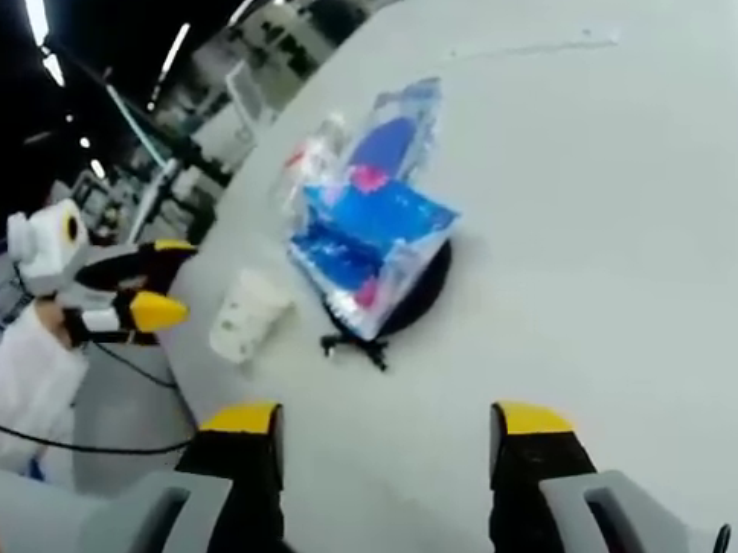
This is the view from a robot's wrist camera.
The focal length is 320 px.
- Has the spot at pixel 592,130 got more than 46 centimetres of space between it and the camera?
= No.
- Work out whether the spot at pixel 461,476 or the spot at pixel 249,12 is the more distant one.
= spot at pixel 249,12
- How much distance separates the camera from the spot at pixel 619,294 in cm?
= 14.2
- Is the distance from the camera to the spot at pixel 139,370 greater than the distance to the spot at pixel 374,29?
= No.
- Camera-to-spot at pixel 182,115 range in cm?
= 384.3
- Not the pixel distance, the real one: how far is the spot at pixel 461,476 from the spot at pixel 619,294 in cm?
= 13.6
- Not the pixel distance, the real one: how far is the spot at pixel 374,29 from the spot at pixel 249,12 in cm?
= 432.6
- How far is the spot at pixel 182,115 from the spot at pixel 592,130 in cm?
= 526.9
